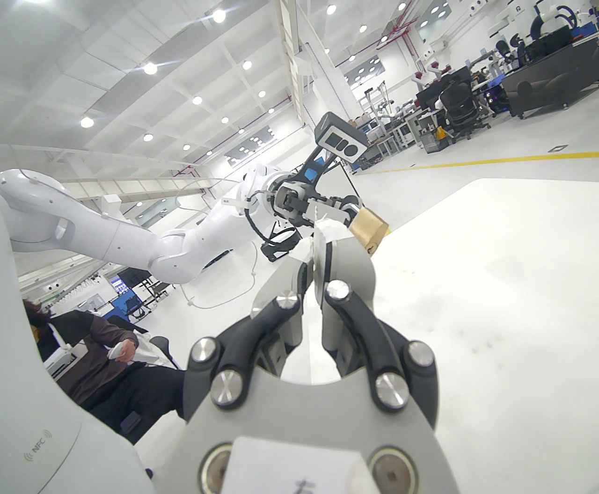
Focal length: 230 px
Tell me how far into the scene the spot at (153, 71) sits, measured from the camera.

3.08 meters.

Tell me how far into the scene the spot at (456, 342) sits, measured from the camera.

0.27 meters.

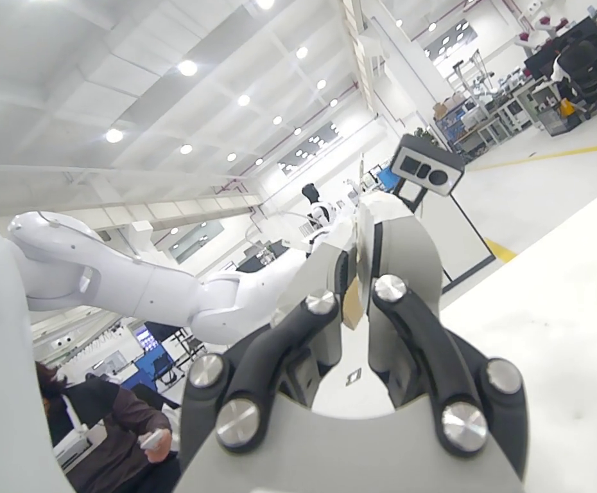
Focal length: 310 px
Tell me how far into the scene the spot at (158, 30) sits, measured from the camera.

2.92 meters.

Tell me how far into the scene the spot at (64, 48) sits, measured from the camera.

2.69 meters.

